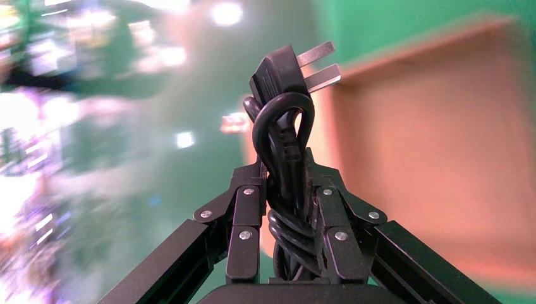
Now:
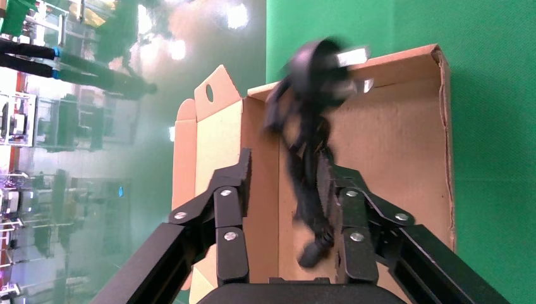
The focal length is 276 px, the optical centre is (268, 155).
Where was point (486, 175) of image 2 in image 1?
out of view
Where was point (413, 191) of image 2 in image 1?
[517, 143]
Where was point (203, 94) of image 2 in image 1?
hidden
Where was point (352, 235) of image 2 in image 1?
on the gripper
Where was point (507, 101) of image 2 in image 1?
out of view
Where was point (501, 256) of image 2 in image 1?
out of view
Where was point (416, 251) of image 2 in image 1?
on the gripper
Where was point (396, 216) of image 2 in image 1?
on the gripper
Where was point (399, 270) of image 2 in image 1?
on the gripper
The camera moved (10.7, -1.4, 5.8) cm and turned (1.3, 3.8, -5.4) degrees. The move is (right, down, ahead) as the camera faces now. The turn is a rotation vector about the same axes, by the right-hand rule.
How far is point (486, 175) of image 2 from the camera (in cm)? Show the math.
In image 1: out of view, so can't triangulate
Estimated depth ≈ 19.7 cm
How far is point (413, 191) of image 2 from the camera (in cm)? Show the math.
In image 1: (517, 143)
Lens distortion: small
With the camera's turn undone = (517, 143) rotated by (-1.3, -3.8, 5.4) degrees = (485, 171)
Shift in x = 485 - 413 = 72 px
Pixels from centre = 485 - 268 = 217 px
Depth = (focal length * move right - pixels from centre * move ahead) / shift = (276 * 10.7 - 217 * 5.8) / 72 = (2953.2 - 1258.6) / 72 = 1694.6 / 72 = 23.5 cm
